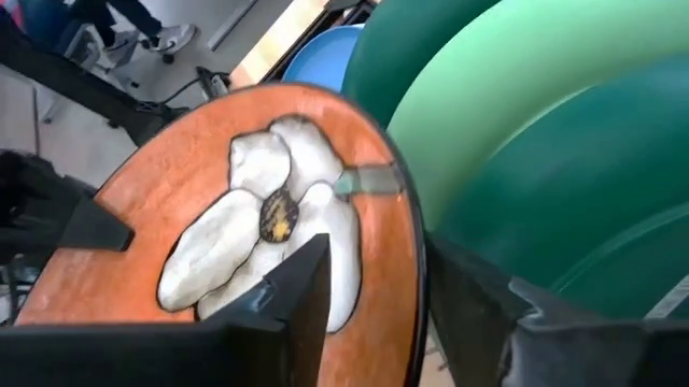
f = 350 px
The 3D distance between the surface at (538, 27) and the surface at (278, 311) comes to 18.5 centimetres.
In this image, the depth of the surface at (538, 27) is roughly 17.2 centimetres.
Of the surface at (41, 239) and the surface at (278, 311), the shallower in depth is the surface at (278, 311).
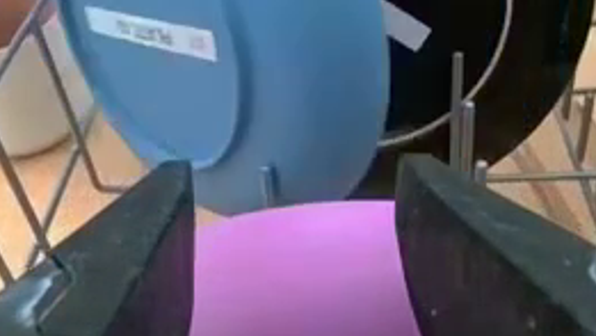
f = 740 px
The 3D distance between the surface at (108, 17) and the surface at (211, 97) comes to 6.1 centimetres.
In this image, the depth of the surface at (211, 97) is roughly 27.1 centimetres.
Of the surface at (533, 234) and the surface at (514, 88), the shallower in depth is the surface at (533, 234).
